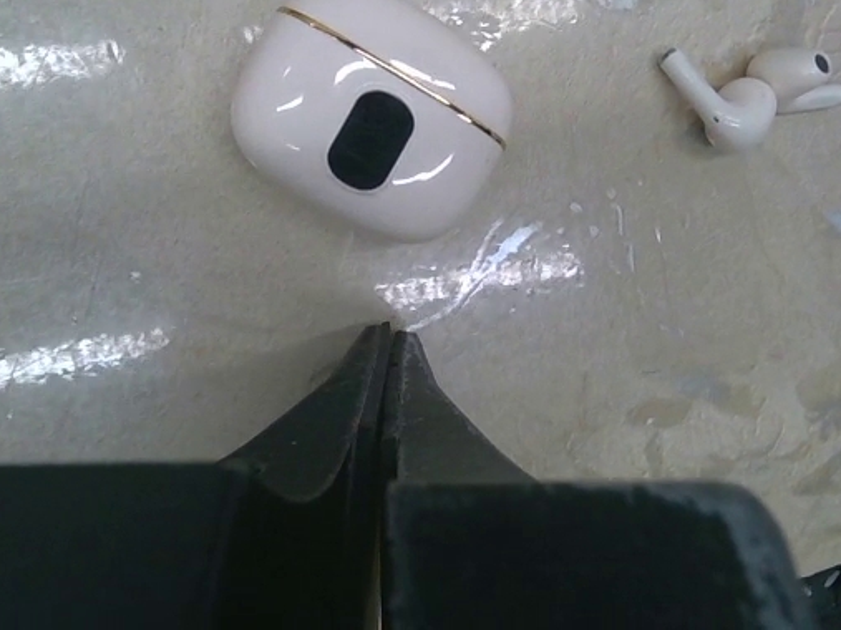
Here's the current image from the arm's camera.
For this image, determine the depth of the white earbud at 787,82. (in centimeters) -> About 15.5 centimeters
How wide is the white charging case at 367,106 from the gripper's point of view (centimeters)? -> About 5.1 centimeters
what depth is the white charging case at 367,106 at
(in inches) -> About 4.7 inches
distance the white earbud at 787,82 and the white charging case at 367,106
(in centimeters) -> About 10.5 centimeters
